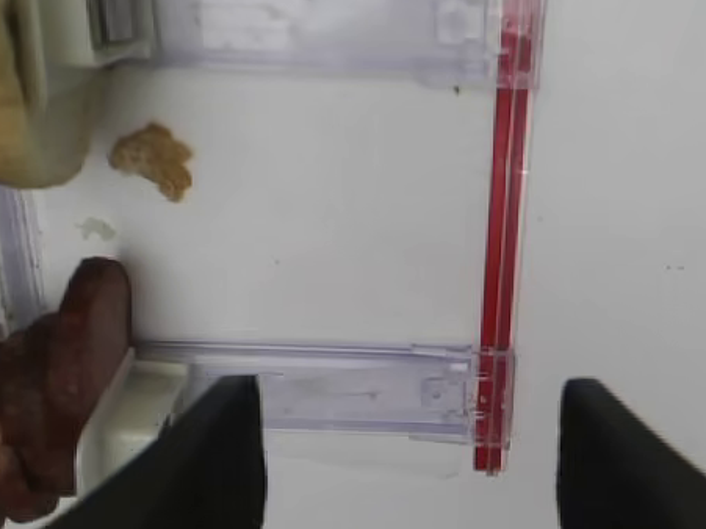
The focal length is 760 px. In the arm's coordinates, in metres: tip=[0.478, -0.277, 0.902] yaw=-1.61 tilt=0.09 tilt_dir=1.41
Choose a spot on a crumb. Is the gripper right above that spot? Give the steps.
Crumb: pixel (154, 160)
Spot straight below the gripper: (448, 178)
Gap right in the image ~ -0.095 m
Gap up in the image ~ 0.003 m
Image right, in the arm's axes = (cos(yaw), sin(yaw)) = (cos(-1.61), sin(-1.61)) = (-0.039, -0.999)
Image up, in the arm's axes = (-sin(yaw), cos(yaw)) = (0.999, -0.039)
Move = gap right * image right + gap up * image up = -0.095 * (-0.039, -0.999) + 0.003 * (0.999, -0.039) = (0.007, 0.095) m
Target = tip + move = (0.478, -0.277) + (0.007, 0.095) = (0.485, -0.182) m
Distance to move = sqrt(0.007**2 + 0.095**2) = 0.095 m
Lined up (within 0.02 m)? 0.095 >= 0.02, so no
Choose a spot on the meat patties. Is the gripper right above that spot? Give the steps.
Meat patties: pixel (8, 399)
Spot straight below the gripper: (448, 178)
Gap right in the image ~ -0.123 m
Gap up in the image ~ -0.055 m
Image right, in the arm's axes = (cos(yaw), sin(yaw)) = (cos(-1.61), sin(-1.61)) = (-0.039, -0.999)
Image up, in the arm's axes = (-sin(yaw), cos(yaw)) = (0.999, -0.039)
Move = gap right * image right + gap up * image up = -0.123 * (-0.039, -0.999) + (-0.055) * (0.999, -0.039) = (-0.050, 0.125) m
Target = tip + move = (0.478, -0.277) + (-0.050, 0.125) = (0.428, -0.152) m
Distance to move = sqrt((-0.050)**2 + 0.125**2) = 0.135 m
Lined up (within 0.02 m)? 0.135 >= 0.02, so no
